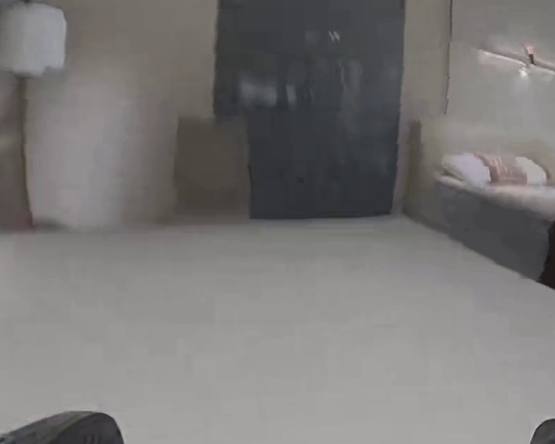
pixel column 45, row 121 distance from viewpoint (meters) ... 2.416
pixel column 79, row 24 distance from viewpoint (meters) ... 2.347
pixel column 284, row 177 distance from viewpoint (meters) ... 2.950
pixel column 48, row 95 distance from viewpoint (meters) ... 2.387
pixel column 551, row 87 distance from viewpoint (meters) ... 3.201
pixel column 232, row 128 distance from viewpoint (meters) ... 1.966
